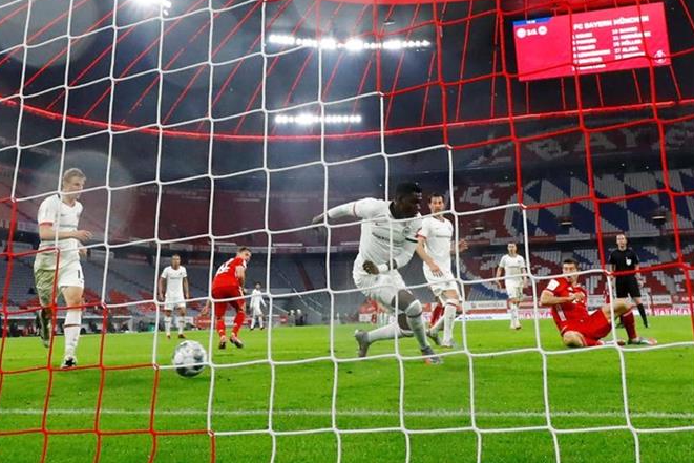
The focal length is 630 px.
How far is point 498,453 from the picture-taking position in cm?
299

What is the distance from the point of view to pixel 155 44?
1574cm

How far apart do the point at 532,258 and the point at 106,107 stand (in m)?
13.9

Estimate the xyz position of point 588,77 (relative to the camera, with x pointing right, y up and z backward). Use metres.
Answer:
(7.10, 4.54, -18.79)

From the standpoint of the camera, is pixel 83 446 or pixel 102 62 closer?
pixel 83 446

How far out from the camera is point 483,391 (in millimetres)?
4447

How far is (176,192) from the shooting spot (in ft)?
73.4

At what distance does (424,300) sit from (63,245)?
532 inches

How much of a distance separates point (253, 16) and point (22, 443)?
13.4 meters

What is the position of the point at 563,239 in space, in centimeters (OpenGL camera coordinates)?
(695, -27, -2051)

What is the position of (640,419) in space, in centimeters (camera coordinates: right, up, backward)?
(167, -107, -363)

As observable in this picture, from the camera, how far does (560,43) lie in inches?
536

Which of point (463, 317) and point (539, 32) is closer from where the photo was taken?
point (463, 317)

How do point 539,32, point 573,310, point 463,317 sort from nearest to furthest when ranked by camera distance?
1. point 463,317
2. point 573,310
3. point 539,32

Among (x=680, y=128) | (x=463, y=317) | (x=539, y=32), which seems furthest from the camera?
(x=680, y=128)

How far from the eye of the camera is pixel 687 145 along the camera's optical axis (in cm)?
2019

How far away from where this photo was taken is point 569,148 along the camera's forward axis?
71.7 ft

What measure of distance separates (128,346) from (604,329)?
7.06m

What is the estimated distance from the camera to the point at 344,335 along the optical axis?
1142cm

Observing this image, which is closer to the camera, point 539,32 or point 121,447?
point 121,447

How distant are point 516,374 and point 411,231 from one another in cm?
140

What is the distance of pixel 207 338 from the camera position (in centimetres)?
1146

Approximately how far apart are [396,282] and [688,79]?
17.0 m
